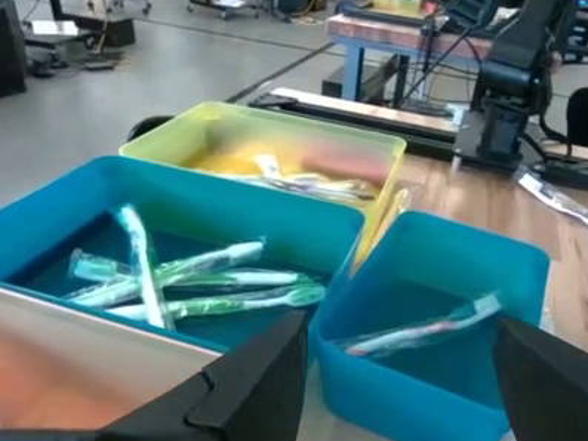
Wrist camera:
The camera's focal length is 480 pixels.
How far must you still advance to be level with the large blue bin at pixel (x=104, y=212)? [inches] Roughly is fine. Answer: 13 in
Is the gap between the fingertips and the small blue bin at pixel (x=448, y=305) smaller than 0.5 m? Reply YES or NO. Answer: YES
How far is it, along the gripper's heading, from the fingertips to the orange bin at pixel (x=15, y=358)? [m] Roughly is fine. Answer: 0.16 m
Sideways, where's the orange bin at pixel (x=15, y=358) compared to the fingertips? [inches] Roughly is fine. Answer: Left by 9 in
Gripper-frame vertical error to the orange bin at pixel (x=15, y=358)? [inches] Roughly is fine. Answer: Down by 4 in
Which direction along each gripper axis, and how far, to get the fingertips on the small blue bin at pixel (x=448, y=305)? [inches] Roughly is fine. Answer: Right by 3 in, down by 5 in and forward by 11 in
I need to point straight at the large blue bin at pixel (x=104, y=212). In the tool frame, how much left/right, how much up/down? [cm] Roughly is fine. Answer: Left by 25 cm and down by 5 cm
